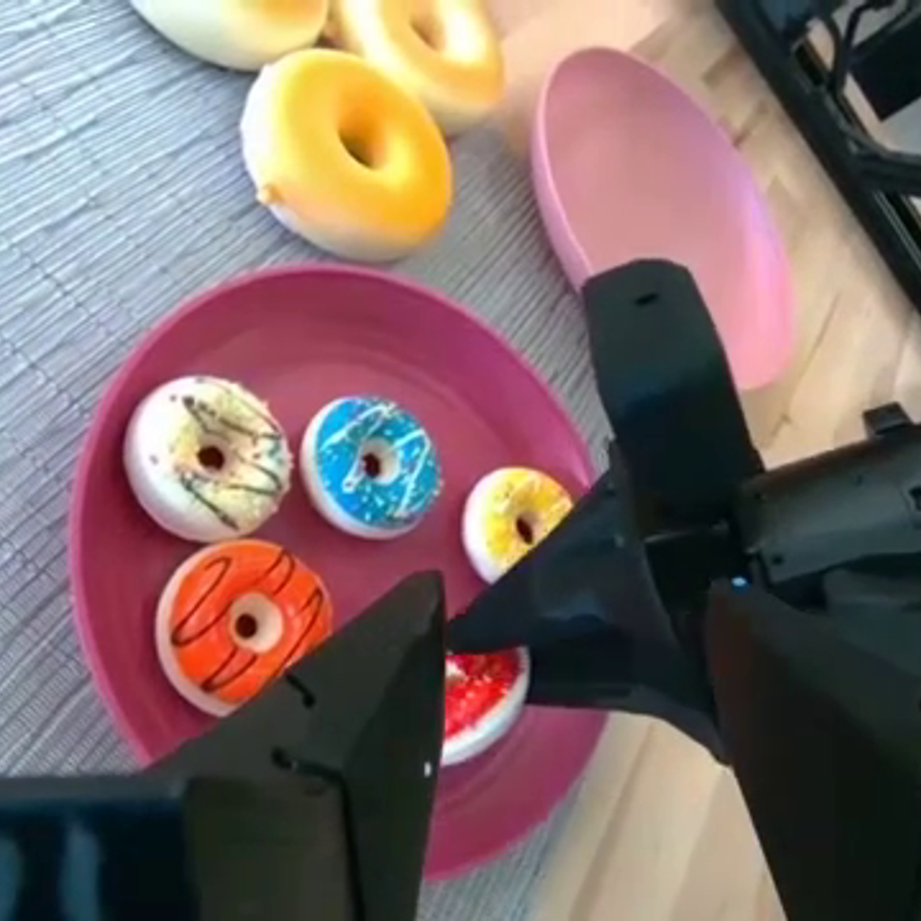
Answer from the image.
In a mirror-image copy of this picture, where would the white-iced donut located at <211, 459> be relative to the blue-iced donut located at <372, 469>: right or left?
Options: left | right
right
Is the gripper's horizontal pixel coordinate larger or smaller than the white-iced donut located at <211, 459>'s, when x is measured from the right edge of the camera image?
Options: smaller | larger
smaller
